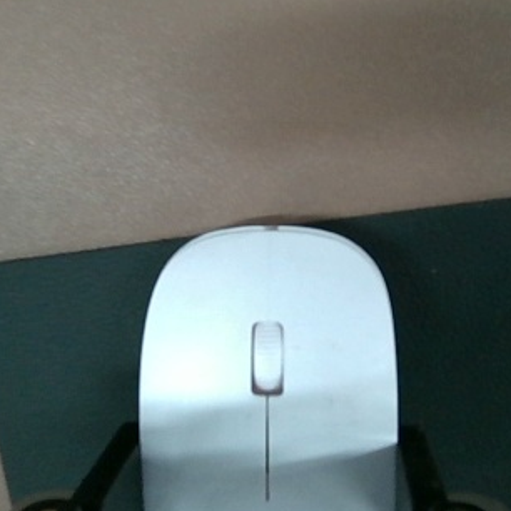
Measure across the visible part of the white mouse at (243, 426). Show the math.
True span ≈ 5.9 cm
Edges: (141, 426), (396, 426)
Span in the image = 396 - 141 = 255 px
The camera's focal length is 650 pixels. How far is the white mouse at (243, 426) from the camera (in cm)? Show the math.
Distance = focal length × true span / span in the image = 650 × 5.9 / 255 = 15.0 cm
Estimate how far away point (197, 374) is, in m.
0.148
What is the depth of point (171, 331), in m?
0.148
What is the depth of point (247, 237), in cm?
15.0
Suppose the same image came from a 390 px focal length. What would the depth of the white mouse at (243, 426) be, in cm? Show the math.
Distance = focal length × true span / span in the image = 390 × 5.9 / 255 = 9.0 cm
